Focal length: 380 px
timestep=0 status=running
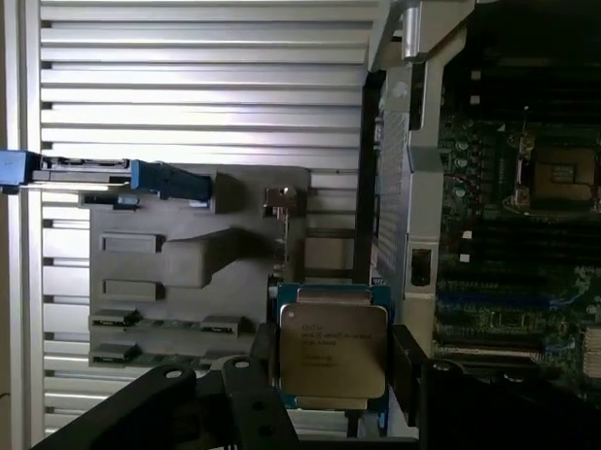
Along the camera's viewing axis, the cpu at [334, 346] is 6 in out.
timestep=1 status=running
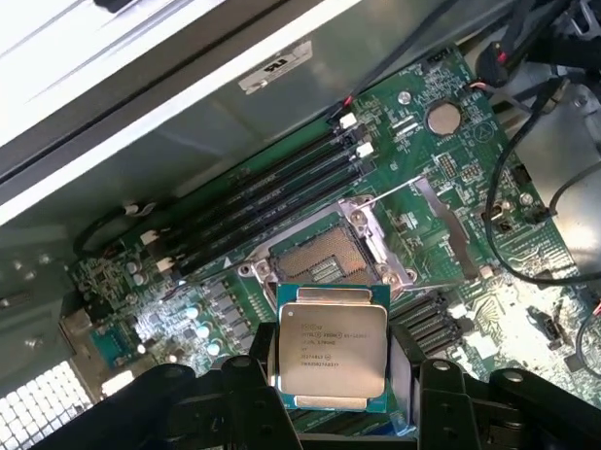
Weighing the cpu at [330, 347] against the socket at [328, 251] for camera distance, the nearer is the cpu.
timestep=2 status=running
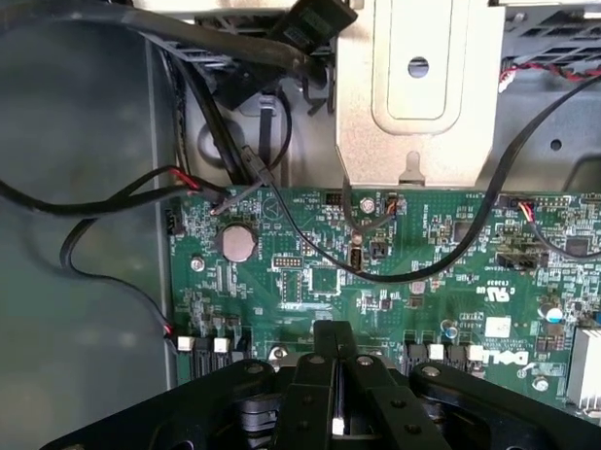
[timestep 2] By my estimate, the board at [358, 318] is 9 in from the camera.
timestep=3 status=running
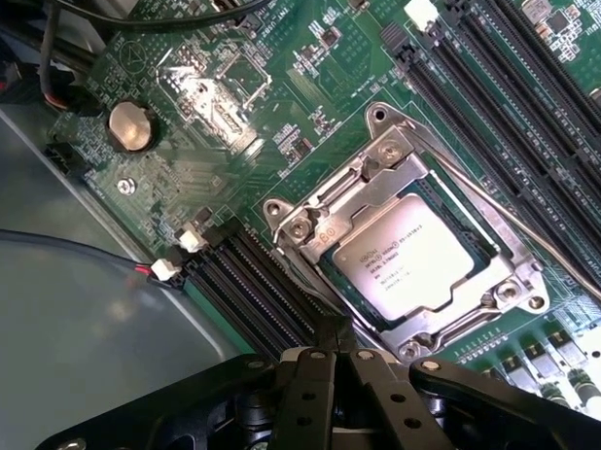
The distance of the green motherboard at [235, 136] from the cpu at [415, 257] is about 3 in.
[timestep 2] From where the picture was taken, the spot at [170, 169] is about 7 in away.
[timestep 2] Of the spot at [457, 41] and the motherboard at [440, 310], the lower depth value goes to the spot at [457, 41].
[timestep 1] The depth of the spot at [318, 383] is 5 in.
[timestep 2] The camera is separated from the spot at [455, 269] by 8 in.
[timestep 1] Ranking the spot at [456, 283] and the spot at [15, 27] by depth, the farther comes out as the spot at [15, 27].
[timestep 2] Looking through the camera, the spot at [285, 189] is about 8 in away.
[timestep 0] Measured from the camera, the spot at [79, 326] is 15 in away.
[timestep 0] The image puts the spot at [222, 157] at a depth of 15 in.
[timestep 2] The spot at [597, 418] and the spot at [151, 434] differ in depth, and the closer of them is the spot at [151, 434].
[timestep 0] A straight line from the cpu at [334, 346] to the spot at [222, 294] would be 10 in long.
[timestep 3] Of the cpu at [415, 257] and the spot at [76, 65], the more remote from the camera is the spot at [76, 65].
